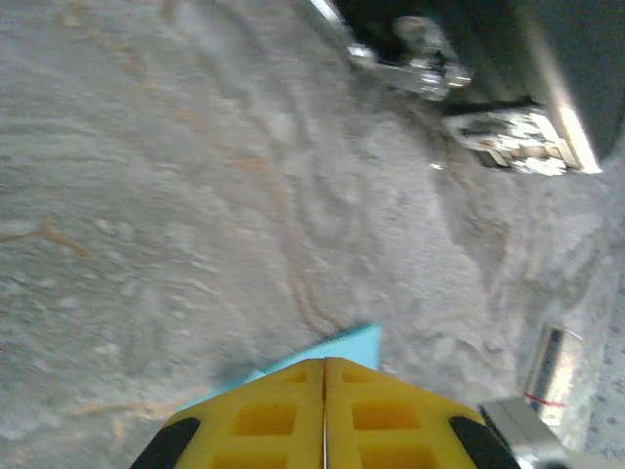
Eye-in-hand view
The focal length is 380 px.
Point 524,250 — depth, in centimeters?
roughly 29.8 centimeters

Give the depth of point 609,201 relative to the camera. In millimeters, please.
roughly 434 millimeters

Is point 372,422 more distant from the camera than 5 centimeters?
yes

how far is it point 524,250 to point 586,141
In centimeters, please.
roughly 16.2 centimeters

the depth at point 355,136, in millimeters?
roughly 162 millimeters

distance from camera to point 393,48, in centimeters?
roughly 13.9 centimeters

